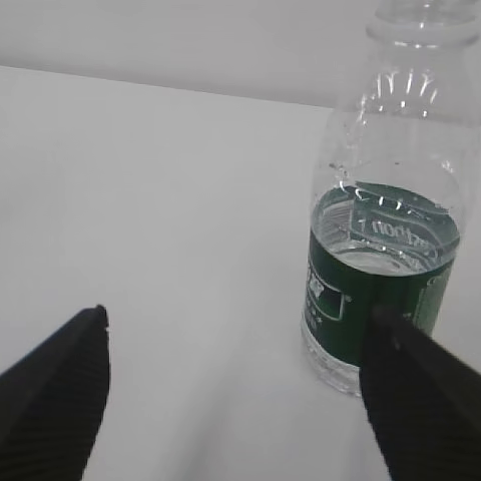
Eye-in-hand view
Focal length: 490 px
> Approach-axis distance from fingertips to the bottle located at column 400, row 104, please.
36.8 cm forward.
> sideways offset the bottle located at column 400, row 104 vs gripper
It's 16.6 cm to the right.
